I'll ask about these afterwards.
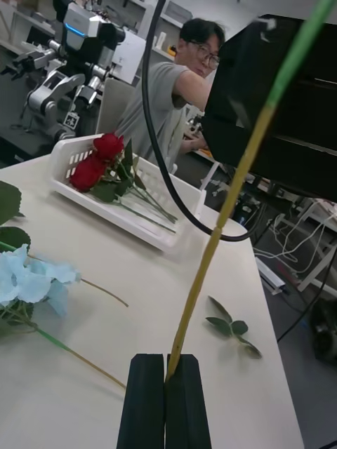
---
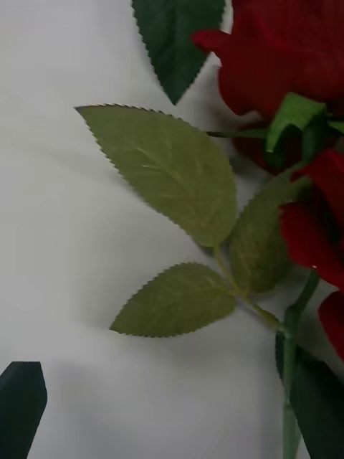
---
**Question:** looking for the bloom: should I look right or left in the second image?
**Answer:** Right.

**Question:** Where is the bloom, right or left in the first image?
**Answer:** Left.

